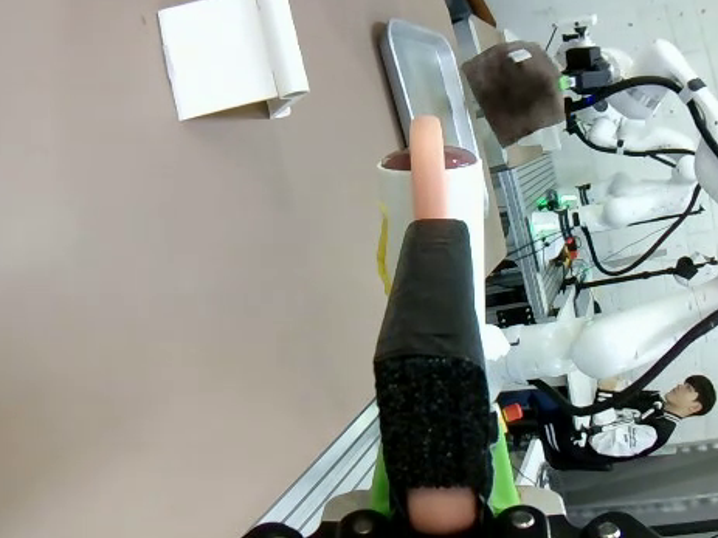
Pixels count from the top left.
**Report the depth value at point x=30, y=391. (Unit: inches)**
12 in.

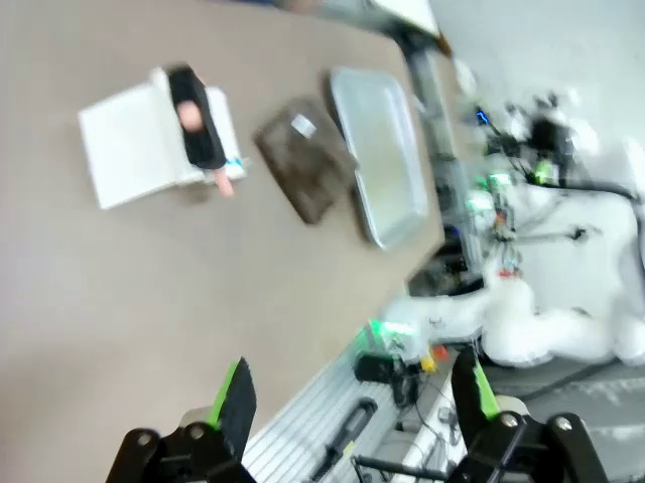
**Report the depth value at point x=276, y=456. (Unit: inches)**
26 in.

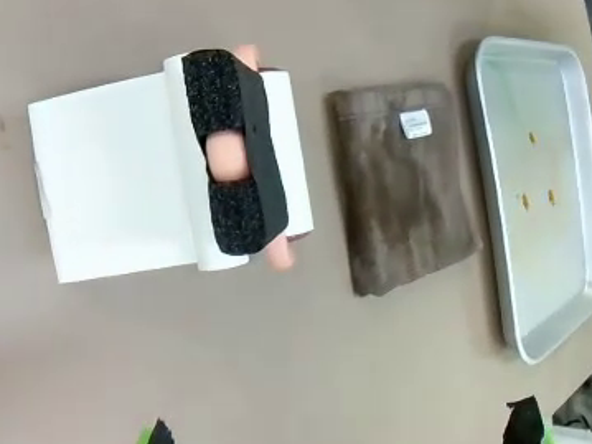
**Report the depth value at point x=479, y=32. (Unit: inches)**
24 in.

